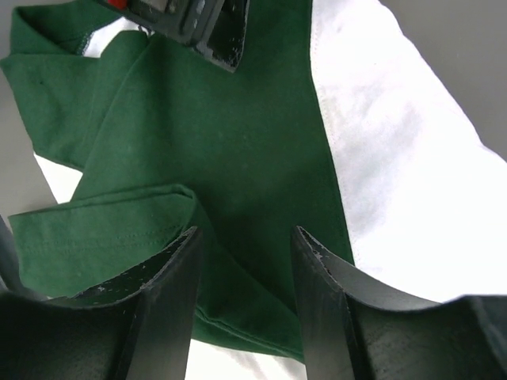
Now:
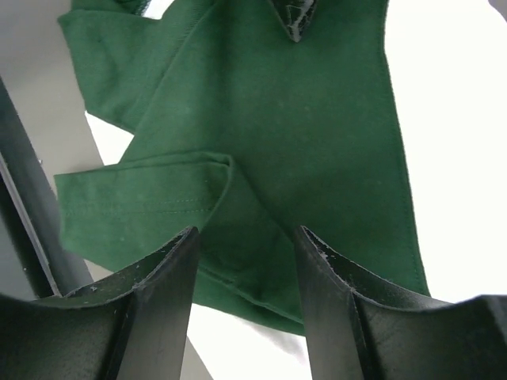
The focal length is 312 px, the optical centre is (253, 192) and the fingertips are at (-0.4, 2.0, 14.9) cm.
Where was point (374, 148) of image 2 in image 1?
[308, 172]
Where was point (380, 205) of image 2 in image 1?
[317, 225]
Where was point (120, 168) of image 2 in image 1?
[72, 206]
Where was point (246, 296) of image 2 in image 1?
[202, 315]
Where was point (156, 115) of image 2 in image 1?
[101, 154]
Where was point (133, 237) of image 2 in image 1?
[89, 271]
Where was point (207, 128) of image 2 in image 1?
[150, 165]
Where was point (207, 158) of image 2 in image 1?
[151, 193]
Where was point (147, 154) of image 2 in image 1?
[96, 192]
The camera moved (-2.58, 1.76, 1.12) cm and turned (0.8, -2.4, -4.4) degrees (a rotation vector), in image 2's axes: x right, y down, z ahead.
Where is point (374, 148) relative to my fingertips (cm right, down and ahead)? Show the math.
Same point in image 1: (308, 172)
Lens distortion: small
Without the rotation = (308, 172) rotated by (-0.8, 2.4, 4.4) degrees = (323, 181)
Disparity in x = 323 - 374 = -51 px
Pixels from centre = 323 - 253 = 70 px
Depth = (focal length * move right - pixels from centre * move ahead) / disparity = (312 * (-2.58) - 70 * 1.12) / (-51) = (-804.96 - 78.4) / (-51) = -883.36 / (-51) = 17.3 cm
Right of the camera = (x - centre x) * depth / focal length = (374 - 253) * 17.3 / 312 = 6.7 cm
Down from the camera = (y - centre y) * depth / focal length = (148 - 192) * 17.3 / 312 = -2.4 cm
Offset = (right, down, depth) - fingertips = (6.7, -2.4, 17.3) - (-0.4, 2.0, 14.9) = (7.1, -4.4, 2.4) cm
Between the fingers? no
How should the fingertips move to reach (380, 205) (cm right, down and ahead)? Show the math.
Same point in image 1: (317, 225)
Lens distortion: small
Without the rotation = (317, 225) rotated by (-0.8, 2.4, 4.4) degrees = (328, 235)
Disparity in x = 328 - 380 = -52 px
Pixels from centre = 328 - 253 = 75 px
Depth = (focal length * move right - pixels from centre * move ahead) / disparity = (312 * (-2.58) - 75 * 1.12) / (-52) = (-804.96 - 84) / (-52) = -888.96 / (-52) = 17.1 cm
Right of the camera = (x - centre x) * depth / focal length = (380 - 253) * 17.1 / 312 = 7.0 cm
Down from the camera = (y - centre y) * depth / focal length = (205 - 192) * 17.1 / 312 = 0.7 cm
Offset = (right, down, depth) - fingertips = (7.0, 0.7, 17.1) - (-0.4, 2.0, 14.9) = (7.4, -1.3, 2.2) cm
Between the fingers? no
